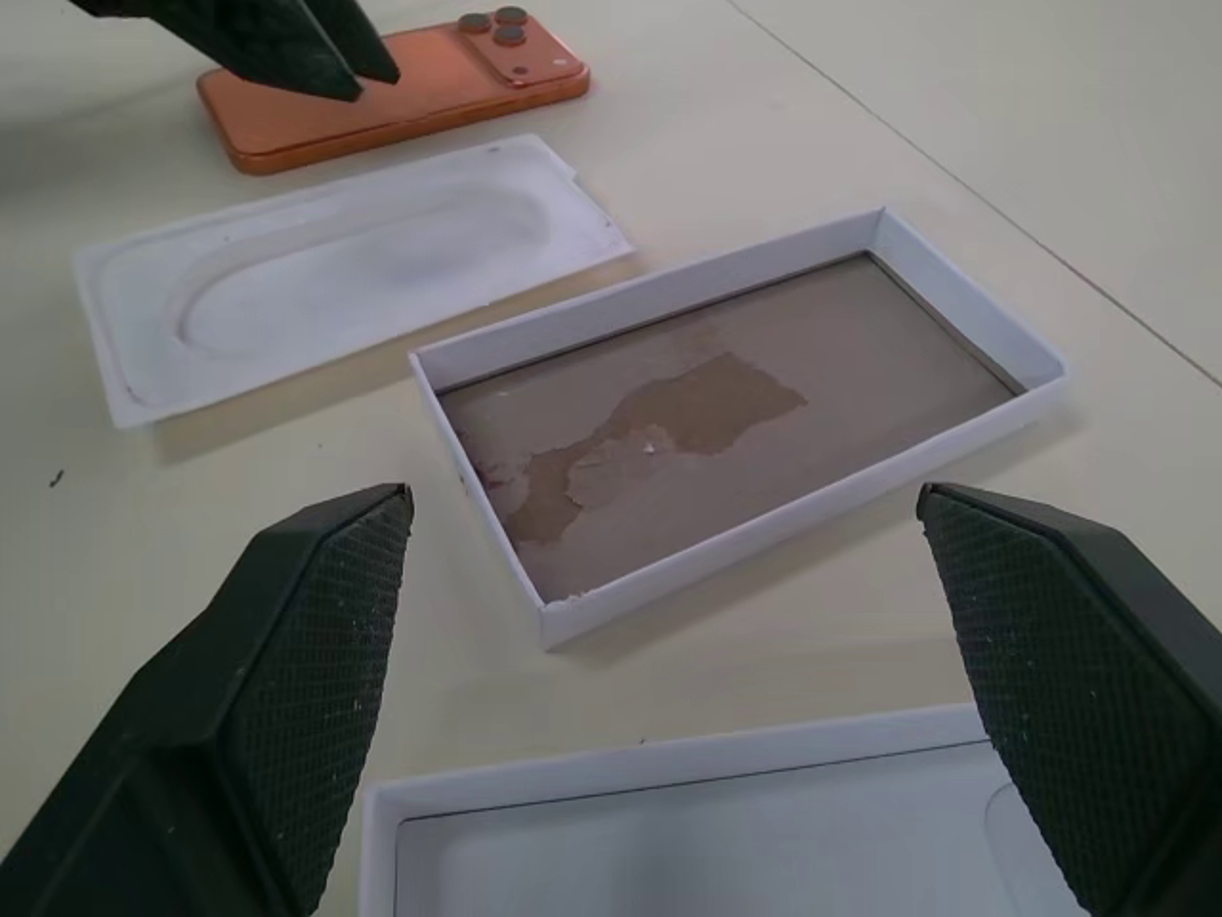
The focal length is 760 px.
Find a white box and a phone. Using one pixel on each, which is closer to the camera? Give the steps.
White box: at (596, 316), depth ≈ 25.1 cm
Phone: at (485, 65), depth ≈ 34.9 cm
Compare the depths: 25.1 < 34.9
Answer: white box
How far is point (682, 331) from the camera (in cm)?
25.8
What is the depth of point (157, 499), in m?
0.210
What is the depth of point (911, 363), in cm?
25.2
